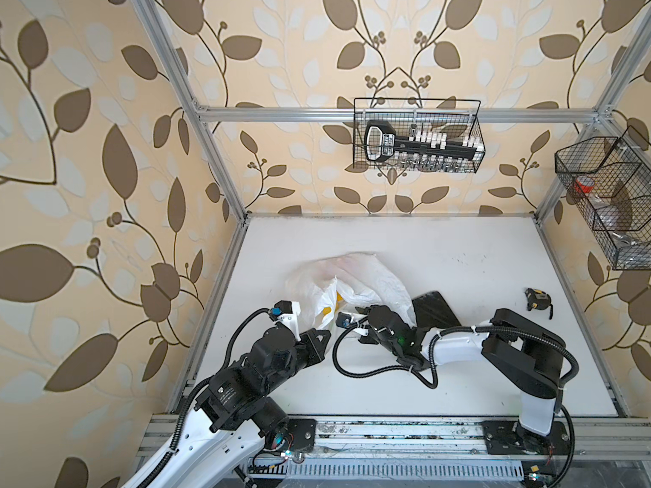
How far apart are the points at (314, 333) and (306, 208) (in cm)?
71.0
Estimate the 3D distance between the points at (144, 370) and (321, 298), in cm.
47.4
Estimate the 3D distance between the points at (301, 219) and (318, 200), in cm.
9.9
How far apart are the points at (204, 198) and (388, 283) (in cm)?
68.2
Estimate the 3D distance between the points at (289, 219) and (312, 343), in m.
0.703
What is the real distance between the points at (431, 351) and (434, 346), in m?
0.010
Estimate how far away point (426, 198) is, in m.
1.208
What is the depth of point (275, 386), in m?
0.560
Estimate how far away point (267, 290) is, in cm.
102.5
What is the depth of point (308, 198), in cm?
121.1
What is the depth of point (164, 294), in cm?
82.9
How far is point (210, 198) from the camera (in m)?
1.060
